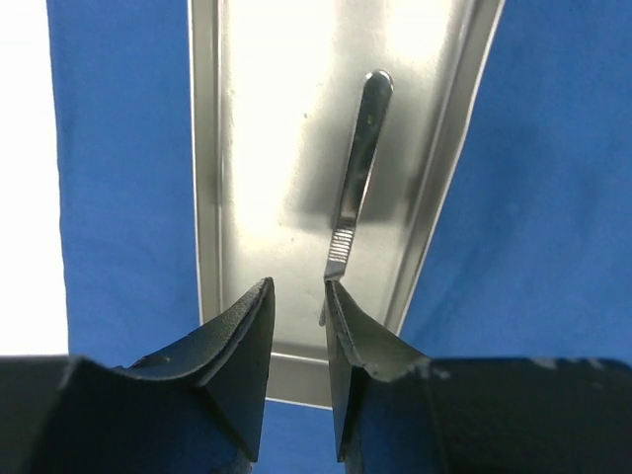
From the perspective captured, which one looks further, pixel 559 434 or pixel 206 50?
pixel 206 50

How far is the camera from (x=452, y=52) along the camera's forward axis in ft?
0.452

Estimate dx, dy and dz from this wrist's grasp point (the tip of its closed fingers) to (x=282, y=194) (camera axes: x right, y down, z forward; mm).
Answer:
(-9, -38, 23)

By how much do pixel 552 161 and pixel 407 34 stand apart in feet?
0.252

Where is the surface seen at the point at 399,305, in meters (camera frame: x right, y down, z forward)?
(0.042, 0.032, 0.192)

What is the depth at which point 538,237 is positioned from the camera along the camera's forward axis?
0.559 ft

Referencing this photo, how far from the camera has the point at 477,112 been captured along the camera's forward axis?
0.147 m

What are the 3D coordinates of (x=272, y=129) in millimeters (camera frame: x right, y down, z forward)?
(-17, -46, 159)

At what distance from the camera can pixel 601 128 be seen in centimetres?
14.6

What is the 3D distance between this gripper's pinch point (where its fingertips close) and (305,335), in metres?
0.072

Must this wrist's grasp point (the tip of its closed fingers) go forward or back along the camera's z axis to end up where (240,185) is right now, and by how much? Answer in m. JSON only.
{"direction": "forward", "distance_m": 0.023}

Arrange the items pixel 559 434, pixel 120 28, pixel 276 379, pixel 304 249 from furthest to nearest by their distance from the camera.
pixel 276 379 → pixel 304 249 → pixel 120 28 → pixel 559 434

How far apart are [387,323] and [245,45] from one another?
144mm

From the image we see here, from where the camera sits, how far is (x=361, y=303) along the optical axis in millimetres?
199

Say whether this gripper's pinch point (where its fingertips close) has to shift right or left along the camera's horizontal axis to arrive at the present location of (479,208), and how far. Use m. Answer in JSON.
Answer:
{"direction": "right", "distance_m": 0.076}

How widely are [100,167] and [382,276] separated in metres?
0.140

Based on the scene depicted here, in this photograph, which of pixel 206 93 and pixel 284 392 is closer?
pixel 206 93

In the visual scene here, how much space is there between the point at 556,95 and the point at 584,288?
94mm

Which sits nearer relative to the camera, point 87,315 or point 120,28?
point 120,28

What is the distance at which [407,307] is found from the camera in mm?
189

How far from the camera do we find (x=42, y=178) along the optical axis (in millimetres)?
178

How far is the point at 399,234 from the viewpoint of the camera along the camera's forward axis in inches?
6.99

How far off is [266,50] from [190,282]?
0.118 metres

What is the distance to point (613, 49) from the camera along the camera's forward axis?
0.438ft

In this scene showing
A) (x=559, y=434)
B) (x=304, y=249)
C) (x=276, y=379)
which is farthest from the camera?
(x=276, y=379)

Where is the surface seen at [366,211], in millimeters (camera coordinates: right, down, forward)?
(24, -13, 173)

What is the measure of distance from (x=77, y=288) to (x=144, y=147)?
0.319 feet
